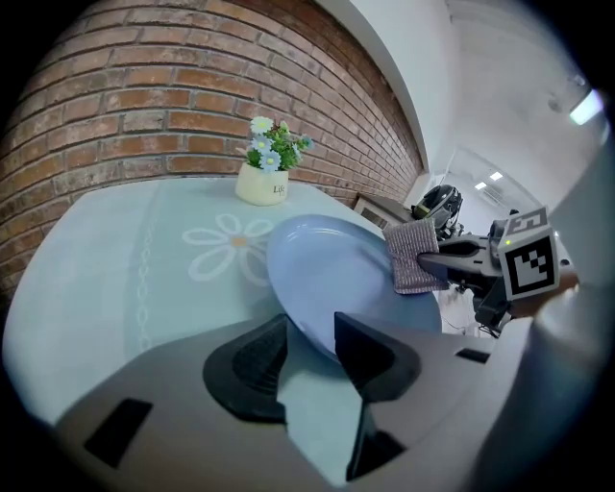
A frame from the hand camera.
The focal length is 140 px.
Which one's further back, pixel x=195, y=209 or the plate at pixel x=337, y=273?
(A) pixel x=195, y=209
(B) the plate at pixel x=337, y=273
(A)
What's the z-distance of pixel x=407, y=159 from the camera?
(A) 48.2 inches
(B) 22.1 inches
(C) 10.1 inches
(A)
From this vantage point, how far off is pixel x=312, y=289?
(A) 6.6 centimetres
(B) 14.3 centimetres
(B)
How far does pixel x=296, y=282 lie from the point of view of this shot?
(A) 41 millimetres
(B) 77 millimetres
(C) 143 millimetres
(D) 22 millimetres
(C)
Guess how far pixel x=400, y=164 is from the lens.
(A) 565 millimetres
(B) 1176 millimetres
(B)
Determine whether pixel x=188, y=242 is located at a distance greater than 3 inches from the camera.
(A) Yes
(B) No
(A)
